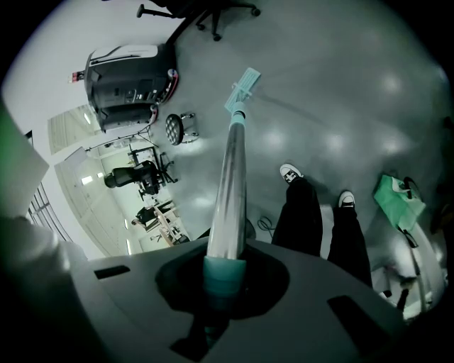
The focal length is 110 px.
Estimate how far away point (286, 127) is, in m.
0.591
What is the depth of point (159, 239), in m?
5.537
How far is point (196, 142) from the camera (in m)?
1.200
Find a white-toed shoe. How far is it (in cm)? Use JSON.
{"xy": [289, 173], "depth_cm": 63.0}
